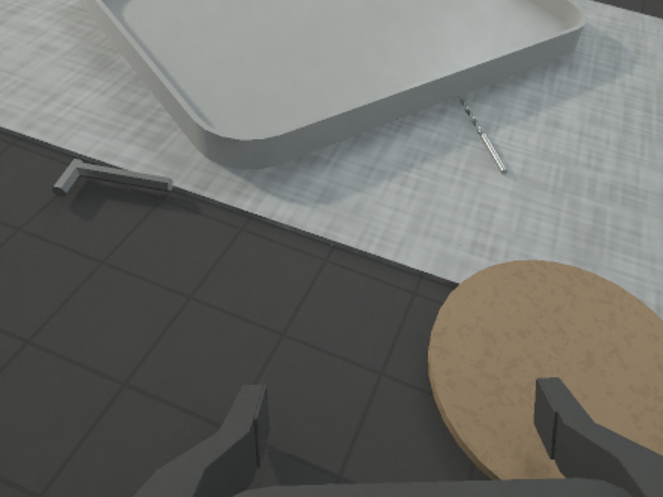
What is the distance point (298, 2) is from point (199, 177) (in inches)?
5.91

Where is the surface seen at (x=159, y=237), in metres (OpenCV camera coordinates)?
(-0.063, -0.004, 0.223)

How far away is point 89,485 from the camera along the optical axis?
167 millimetres

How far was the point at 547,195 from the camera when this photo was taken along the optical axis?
247 mm

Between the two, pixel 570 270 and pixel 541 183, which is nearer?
pixel 570 270

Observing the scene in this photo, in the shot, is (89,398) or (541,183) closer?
(89,398)

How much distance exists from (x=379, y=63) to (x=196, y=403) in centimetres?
19.4

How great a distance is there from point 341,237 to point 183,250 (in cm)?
5.8

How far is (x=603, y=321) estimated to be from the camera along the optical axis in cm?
20.1

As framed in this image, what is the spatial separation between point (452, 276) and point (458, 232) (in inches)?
0.88

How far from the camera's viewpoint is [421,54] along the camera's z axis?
1.009 ft

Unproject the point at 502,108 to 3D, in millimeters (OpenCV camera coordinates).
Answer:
(85, -70, 286)

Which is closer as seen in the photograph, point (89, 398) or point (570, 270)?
point (89, 398)

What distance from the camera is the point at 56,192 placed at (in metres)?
0.23

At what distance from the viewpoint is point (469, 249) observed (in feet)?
0.74

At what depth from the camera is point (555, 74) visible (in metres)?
0.31

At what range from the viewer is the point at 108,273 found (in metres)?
0.21
